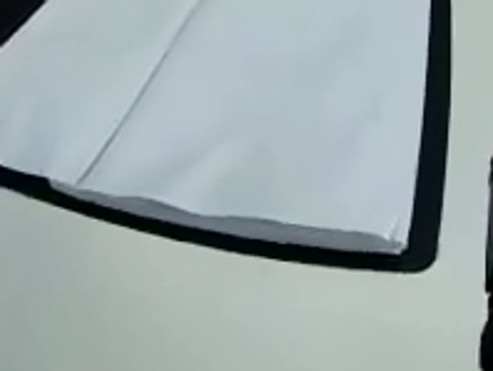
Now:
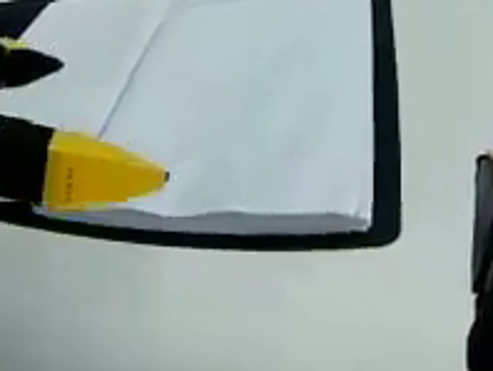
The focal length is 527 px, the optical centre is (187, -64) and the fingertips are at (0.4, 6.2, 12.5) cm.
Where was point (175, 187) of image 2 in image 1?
[205, 178]
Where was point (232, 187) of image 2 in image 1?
[268, 183]
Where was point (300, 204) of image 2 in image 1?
[334, 218]
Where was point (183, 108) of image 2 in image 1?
[223, 86]
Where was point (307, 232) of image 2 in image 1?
[338, 248]
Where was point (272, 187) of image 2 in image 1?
[308, 193]
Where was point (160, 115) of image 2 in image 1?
[198, 92]
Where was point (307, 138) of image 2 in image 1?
[353, 135]
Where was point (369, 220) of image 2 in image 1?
[404, 243]
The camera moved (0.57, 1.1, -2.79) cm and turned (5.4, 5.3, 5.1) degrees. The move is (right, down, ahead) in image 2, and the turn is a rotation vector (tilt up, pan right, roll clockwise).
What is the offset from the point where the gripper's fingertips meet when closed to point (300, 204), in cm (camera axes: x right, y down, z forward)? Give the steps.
Match in image 1: (334, 218)
Lens distortion: significant, but it mostly cancels in the depth
Corrected for the turn = (334, 218) rotated by (-5.4, -5.3, -5.1) degrees = (317, 265)
Disparity in y = 265 - 204 = 61 px
Pixels from centre = 265 - (-64) = 329 px
Depth = (focal length * move down - pixels from centre * move ahead) / disparity = (527 * 1.1 - 329 * (-2.79)) / 61 = (579.7 - (-917.91)) / 61 = 1497.61 / 61 = 24.6 cm
Right of the camera ≈ 5.9 cm
Down from the camera ≈ 14.0 cm
From the fingertips = (right, down, depth) - fingertips = (5.9, 14.0, 24.6) - (0.4, 6.2, 12.5) = (5.5, 7.8, 12.1) cm
Between the fingers? no
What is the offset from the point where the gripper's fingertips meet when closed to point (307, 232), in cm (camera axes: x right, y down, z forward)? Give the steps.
Match in image 1: (338, 248)
Lens distortion: too large to triangulate
Depth ≈ 23.8 cm
Right of the camera ≈ 6.2 cm
Down from the camera ≈ 15.4 cm
From the fingertips = (right, down, depth) - fingertips = (6.2, 15.4, 23.8) - (0.4, 6.2, 12.5) = (5.8, 9.2, 11.3) cm
Between the fingers? no
